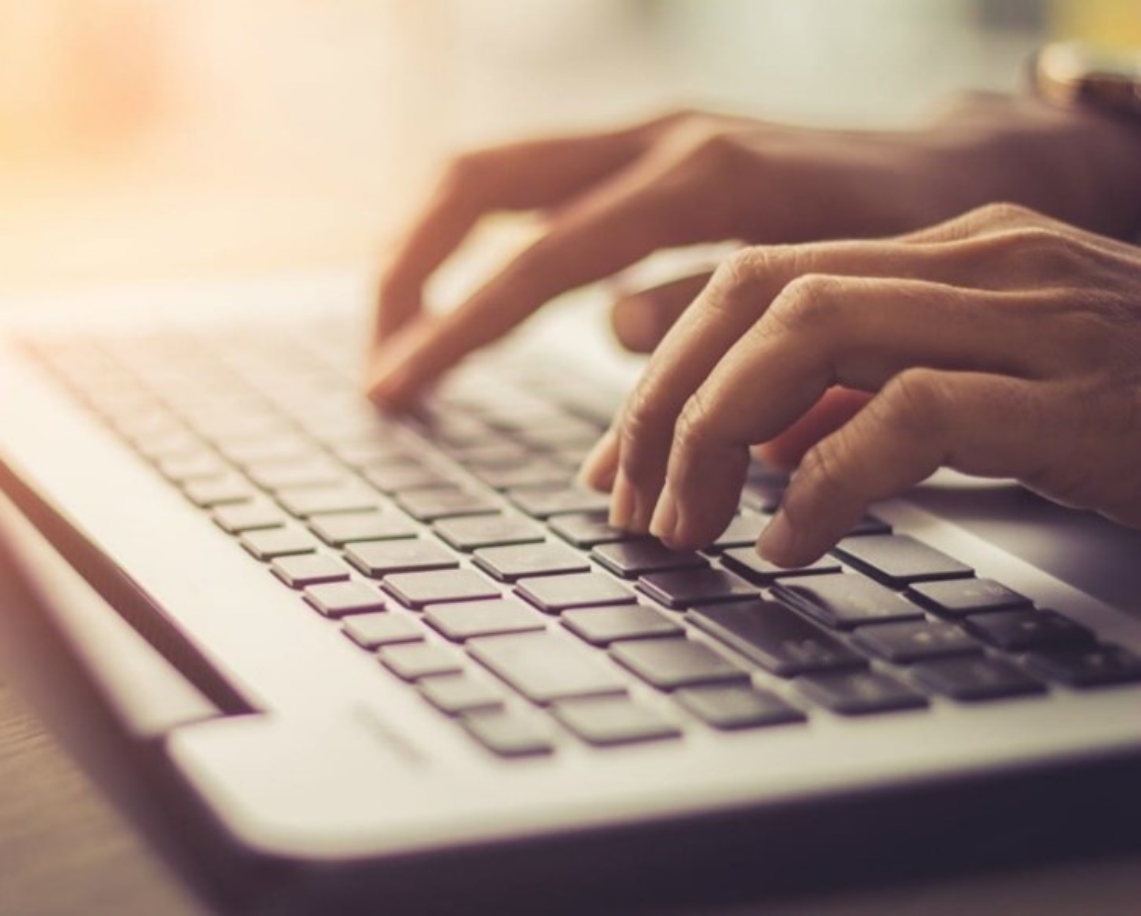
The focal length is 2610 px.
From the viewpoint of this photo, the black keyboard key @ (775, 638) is 32.7cm away.
